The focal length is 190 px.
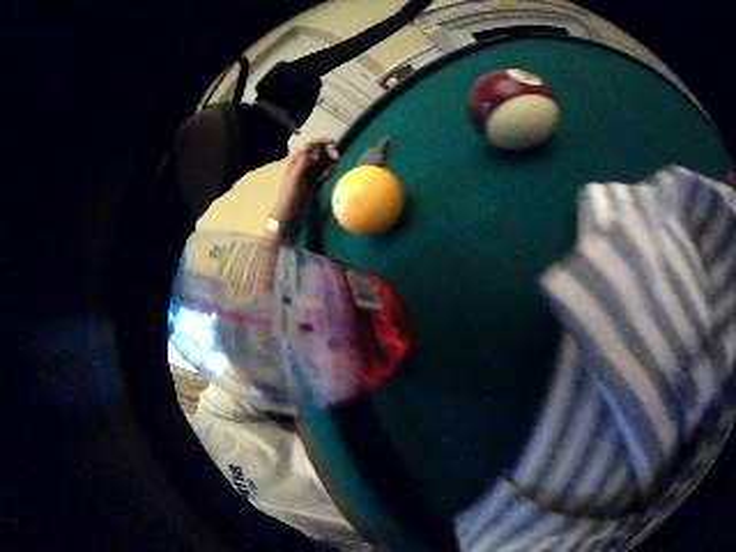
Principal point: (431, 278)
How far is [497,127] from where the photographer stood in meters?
0.087

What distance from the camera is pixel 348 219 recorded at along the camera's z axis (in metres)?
0.131

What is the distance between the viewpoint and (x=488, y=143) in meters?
0.128

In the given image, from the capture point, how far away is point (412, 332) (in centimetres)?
13.5

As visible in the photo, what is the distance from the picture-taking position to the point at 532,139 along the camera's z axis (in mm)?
86

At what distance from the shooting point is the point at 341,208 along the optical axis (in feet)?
0.413

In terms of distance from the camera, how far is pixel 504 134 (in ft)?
0.293

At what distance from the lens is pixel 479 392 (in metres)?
0.095

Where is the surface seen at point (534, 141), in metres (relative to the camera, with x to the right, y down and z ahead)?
(0.066, -0.088, 0.088)

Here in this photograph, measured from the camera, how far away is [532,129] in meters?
0.079
